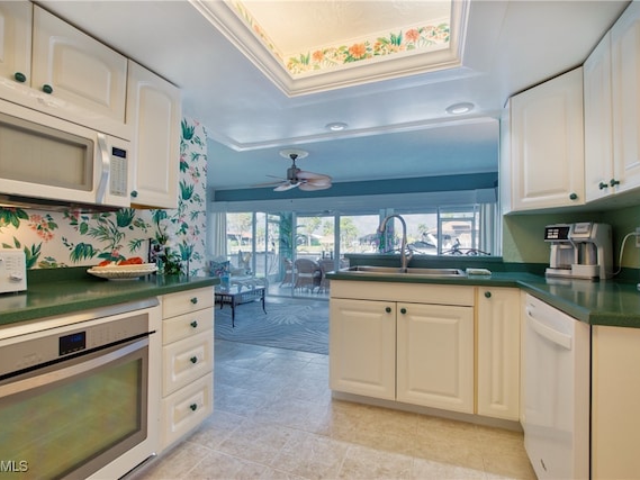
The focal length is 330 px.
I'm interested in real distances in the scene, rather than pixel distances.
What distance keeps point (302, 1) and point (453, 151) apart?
320 cm

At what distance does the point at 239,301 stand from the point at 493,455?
3.73 m

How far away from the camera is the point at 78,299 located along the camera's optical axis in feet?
3.78

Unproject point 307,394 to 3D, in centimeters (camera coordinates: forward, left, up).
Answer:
(233, 9, -110)

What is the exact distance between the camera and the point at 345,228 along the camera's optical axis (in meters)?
6.68

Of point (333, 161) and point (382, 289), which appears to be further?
point (333, 161)

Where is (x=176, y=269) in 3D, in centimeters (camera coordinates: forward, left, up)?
(209, 94, -19)

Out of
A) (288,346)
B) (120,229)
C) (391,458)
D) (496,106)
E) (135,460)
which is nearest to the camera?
(135,460)

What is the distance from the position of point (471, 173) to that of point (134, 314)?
561 cm

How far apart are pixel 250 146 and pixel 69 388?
270cm

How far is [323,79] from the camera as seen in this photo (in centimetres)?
210

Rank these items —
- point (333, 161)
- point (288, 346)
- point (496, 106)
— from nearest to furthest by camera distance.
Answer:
point (496, 106) → point (288, 346) → point (333, 161)

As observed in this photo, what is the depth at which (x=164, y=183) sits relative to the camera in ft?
6.28

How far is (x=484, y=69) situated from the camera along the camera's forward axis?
1847mm

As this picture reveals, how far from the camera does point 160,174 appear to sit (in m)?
1.88

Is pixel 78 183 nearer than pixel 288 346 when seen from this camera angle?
Yes

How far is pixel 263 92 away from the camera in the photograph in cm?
215

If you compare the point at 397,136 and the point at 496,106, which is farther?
the point at 397,136

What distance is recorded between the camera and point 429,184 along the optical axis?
583 centimetres

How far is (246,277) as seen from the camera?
22.1ft

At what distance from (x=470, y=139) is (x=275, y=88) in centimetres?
272

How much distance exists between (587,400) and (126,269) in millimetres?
2011

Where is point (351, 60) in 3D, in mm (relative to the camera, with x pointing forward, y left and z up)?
(2073, -198, 1144)
